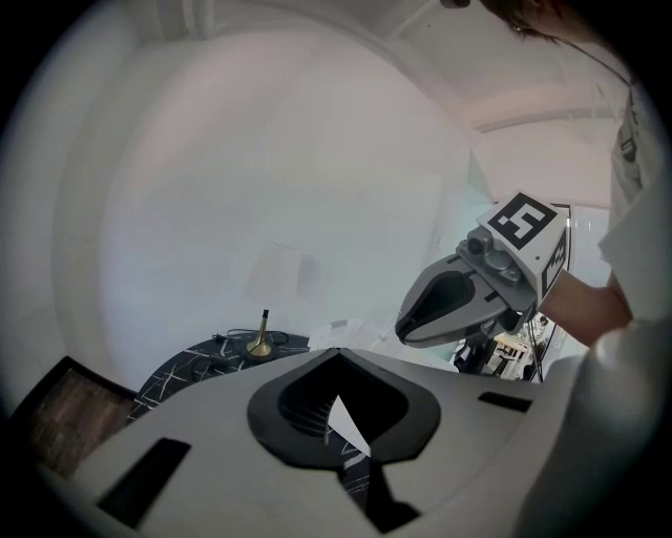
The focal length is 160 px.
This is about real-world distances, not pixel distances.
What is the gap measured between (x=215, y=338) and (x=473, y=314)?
67.6 centimetres

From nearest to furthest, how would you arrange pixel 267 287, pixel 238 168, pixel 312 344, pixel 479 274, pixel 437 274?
pixel 479 274 < pixel 437 274 < pixel 312 344 < pixel 267 287 < pixel 238 168

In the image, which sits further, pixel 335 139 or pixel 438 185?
pixel 438 185

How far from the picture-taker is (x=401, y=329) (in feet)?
0.49

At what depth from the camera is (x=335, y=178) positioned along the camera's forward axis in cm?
63.0

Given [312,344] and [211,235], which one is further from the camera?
[211,235]

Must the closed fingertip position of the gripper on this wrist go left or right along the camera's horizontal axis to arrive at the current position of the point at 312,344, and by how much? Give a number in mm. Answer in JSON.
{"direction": "left", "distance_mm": 66}

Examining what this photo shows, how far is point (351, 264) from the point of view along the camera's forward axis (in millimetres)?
748

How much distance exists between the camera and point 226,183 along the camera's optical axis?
1.532ft

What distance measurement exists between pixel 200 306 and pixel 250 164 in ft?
1.93

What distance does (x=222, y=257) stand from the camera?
0.52m

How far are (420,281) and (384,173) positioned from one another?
758 mm

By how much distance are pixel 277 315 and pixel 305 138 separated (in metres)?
0.77

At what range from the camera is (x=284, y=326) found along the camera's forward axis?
2.207ft

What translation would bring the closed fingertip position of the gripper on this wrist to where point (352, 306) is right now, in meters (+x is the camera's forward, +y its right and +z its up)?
(0.690, 0.070, -0.137)

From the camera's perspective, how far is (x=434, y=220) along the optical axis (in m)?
0.93

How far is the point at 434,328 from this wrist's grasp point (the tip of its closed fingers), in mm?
85

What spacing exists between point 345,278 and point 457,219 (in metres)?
1.01

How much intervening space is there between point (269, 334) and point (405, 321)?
2.080 ft

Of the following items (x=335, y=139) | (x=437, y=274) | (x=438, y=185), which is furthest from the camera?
(x=438, y=185)

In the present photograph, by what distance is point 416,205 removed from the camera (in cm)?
84.6

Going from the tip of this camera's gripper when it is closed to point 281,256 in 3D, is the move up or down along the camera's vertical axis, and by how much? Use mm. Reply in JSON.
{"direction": "up", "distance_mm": 90}

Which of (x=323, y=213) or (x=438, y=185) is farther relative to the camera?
(x=438, y=185)

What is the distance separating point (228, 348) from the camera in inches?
17.50

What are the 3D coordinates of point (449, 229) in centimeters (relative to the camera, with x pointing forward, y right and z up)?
(100.9, 83.5, 29.6)

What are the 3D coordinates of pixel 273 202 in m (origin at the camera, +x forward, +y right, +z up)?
(0.554, -0.243, 0.258)

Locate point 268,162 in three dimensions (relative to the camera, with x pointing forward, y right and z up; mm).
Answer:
(509, -263, 411)
